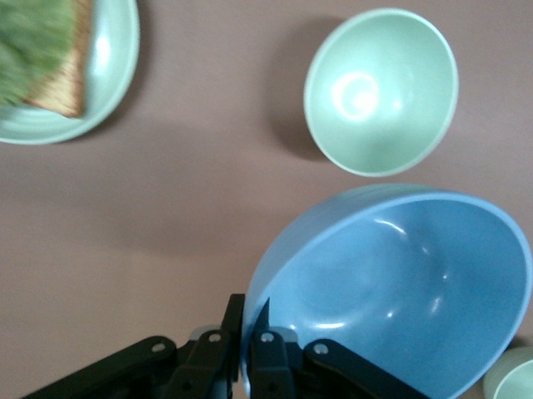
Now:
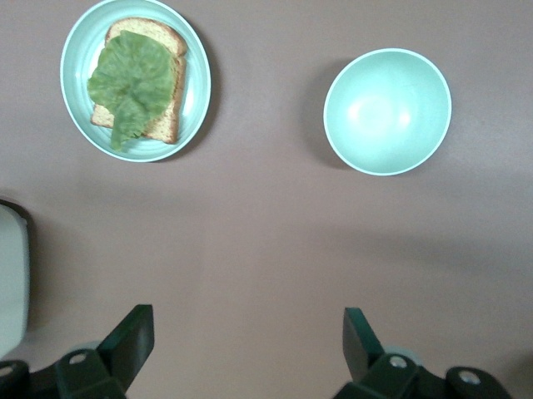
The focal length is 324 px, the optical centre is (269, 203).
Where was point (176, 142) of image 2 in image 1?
[82, 116]
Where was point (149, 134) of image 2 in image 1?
[36, 101]
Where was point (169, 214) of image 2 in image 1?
[76, 216]
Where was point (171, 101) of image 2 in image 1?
[72, 51]
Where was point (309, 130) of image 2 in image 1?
[276, 109]
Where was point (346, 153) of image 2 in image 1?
[327, 145]
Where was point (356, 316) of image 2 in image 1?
on the gripper
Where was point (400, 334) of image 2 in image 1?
hidden
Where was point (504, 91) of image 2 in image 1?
[496, 80]
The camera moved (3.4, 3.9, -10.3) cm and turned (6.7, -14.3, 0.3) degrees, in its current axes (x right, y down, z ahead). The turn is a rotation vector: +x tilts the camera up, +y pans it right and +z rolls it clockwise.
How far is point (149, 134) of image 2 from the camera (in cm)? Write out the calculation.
In image 1: (36, 101)
Lens distortion: small
Without the rotation = (36, 101) rotated by (-6.7, 14.3, -0.3) degrees = (146, 152)
Parallax in y = 152 - 134 = 18 px
Pixels from centre = 152 - 203 = -51 px
Depth = (focal length * move down - pixels from centre * move ahead) / parallax = (324 * 3.9 - (-51) * (-10.3)) / 18 = (1263.6 - 525.3) / 18 = 738.3 / 18 = 41.0 cm
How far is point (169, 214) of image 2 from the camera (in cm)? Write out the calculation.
In image 1: (76, 216)
Lens distortion: small
Without the rotation = (76, 216) rotated by (-6.7, 14.3, -0.3) degrees = (172, 252)
Parallax in y = 252 - 214 = 38 px
Pixels from centre = 252 - 203 = 49 px
Depth = (focal length * move down - pixels from centre * move ahead) / parallax = (324 * 3.9 - 49 * (-10.3)) / 38 = (1263.6 - (-504.7)) / 38 = 1768.3 / 38 = 46.5 cm
